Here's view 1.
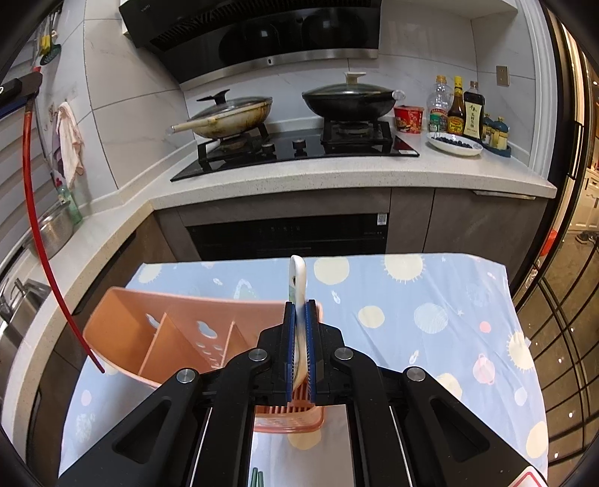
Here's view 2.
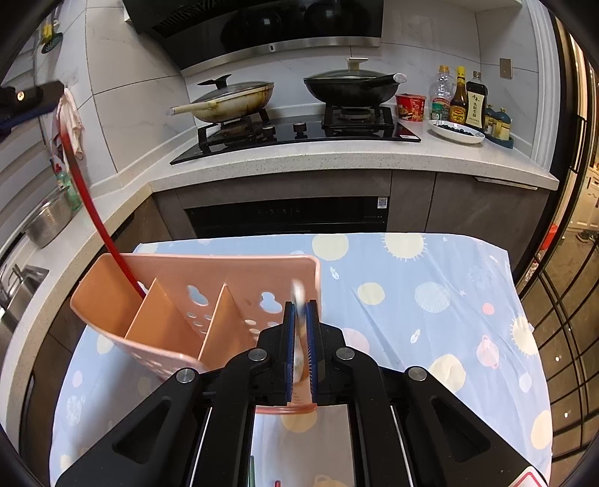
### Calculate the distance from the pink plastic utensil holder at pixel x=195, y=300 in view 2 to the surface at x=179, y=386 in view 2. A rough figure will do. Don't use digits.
eleven centimetres

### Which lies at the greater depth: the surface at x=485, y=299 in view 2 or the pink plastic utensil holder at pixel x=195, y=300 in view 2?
the surface at x=485, y=299 in view 2

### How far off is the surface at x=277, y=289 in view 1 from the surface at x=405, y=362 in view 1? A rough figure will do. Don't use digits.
nineteen centimetres

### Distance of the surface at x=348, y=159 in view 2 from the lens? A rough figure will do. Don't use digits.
forty-eight centimetres

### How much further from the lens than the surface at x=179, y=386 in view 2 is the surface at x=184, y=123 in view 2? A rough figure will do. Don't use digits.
eighty-two centimetres

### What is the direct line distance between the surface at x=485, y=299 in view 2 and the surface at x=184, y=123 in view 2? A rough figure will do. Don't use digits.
one hundred twenty-three centimetres

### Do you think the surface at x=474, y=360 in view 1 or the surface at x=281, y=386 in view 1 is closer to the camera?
the surface at x=281, y=386 in view 1

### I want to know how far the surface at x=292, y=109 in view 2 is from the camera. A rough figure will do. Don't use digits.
eighty-nine centimetres

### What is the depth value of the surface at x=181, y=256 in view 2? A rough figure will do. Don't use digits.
fourteen centimetres

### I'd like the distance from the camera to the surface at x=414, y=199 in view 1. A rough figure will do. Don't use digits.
fifty-two centimetres

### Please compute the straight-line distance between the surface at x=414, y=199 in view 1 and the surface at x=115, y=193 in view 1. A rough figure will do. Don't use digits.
ninety centimetres

